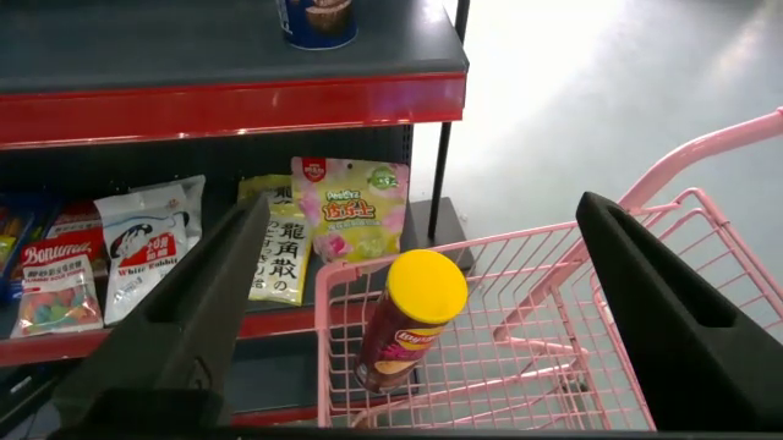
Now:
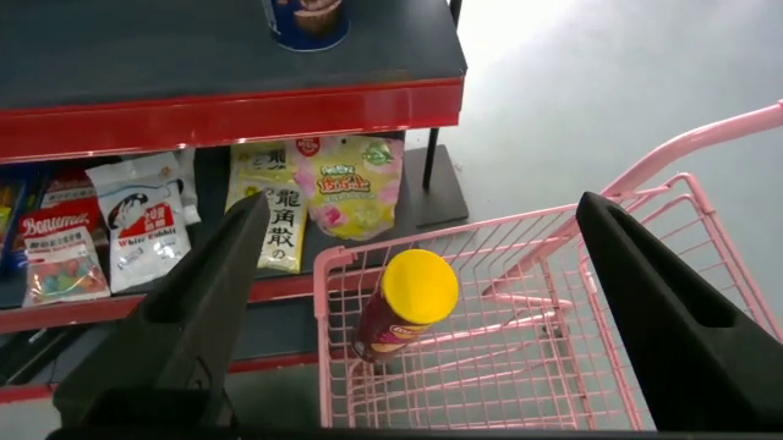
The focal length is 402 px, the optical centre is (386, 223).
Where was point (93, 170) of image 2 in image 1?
[102, 201]
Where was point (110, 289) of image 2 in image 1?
[104, 320]
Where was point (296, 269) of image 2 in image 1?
[298, 302]
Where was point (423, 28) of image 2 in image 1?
[426, 33]
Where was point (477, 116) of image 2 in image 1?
[480, 171]
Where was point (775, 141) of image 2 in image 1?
[778, 193]
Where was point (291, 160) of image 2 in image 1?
[297, 188]
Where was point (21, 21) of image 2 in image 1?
[52, 30]
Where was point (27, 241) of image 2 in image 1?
[26, 270]
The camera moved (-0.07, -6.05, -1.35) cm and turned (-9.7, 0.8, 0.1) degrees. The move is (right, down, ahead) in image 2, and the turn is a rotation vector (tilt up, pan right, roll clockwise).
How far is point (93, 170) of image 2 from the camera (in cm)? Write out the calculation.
Match in image 1: (102, 201)
Lens distortion: small
With the camera's turn undone = (102, 201) rotated by (9.7, -0.8, -0.1) degrees = (86, 131)
Shift in y = 131 - 170 = -39 px
Pixels from centre = 131 - 223 = -92 px
Depth = (focal length * move down - pixels from centre * move ahead) / shift = (402 * (-6.05) - (-92) * (-1.35)) / (-39) = (-2432.1 - 124.2) / (-39) = -2556.3 / (-39) = 65.5 cm
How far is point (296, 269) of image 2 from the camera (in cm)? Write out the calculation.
Match in image 1: (298, 302)
Lens distortion: small
With the camera's turn undone = (298, 302) rotated by (9.7, -0.8, -0.1) degrees = (294, 233)
Shift in y = 233 - 269 = -36 px
Pixels from centre = 233 - 223 = 10 px
Depth = (focal length * move down - pixels from centre * move ahead) / shift = (402 * (-6.05) - 10 * (-1.35)) / (-36) = (-2432.1 - (-13.5)) / (-36) = -2418.6 / (-36) = 67.2 cm
